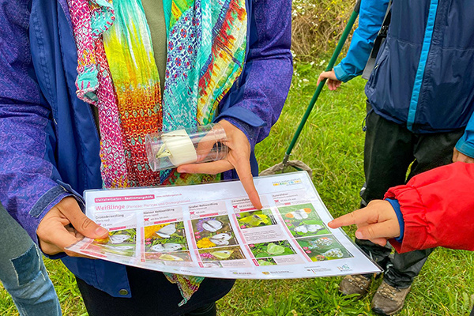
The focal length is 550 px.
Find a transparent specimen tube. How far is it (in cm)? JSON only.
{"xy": [186, 146], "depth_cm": 73.9}
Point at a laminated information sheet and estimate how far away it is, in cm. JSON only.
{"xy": [222, 231], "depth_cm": 75.0}
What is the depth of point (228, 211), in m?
0.776
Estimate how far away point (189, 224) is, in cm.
75.0
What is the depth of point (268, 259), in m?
0.698
